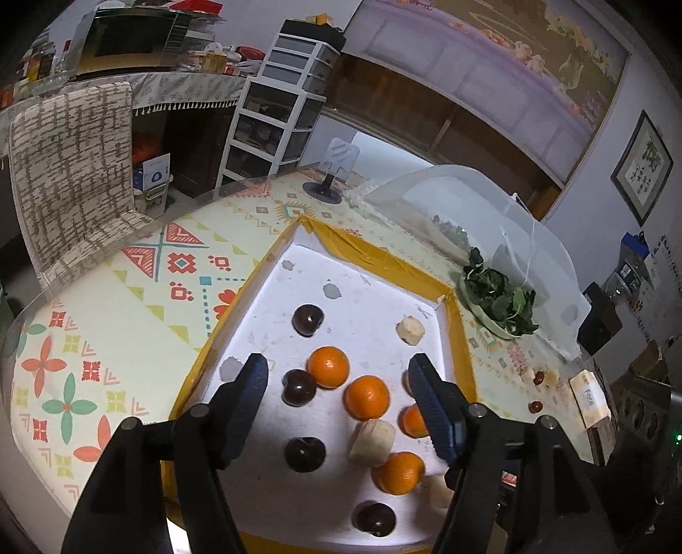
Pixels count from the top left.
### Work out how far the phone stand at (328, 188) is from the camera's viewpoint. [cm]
Around 49.5 centimeters.

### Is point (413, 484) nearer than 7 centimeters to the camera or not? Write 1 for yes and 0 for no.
0

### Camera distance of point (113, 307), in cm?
Around 16.0 centimeters.

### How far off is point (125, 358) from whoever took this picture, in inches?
Around 5.6 inches.

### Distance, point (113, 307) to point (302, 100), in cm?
Around 127.6 centimeters.

